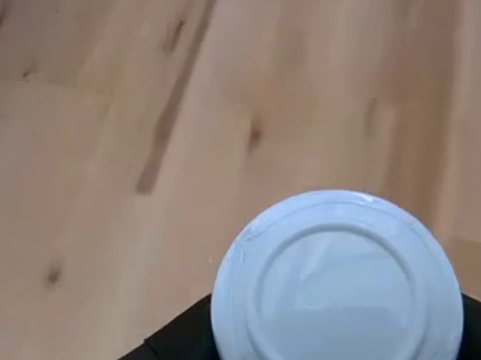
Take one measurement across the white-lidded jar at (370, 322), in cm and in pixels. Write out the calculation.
Physical size ≈ 4.4 cm
Edges: (214, 283), (460, 345)
Apparent size = sqrt((460 - 214)^2 + (345 - 283)^2) = 254 px
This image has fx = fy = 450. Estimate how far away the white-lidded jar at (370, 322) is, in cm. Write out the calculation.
Depth = focal length * physical size / apparent size = 450 * 4.4 / 254 = 7.8 cm
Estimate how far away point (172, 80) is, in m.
0.287
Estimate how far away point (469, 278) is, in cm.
26.4
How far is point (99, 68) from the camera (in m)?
0.286
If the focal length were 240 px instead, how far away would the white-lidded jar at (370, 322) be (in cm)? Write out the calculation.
Depth = focal length * physical size / apparent size = 240 * 4.4 / 254 = 4.2 cm
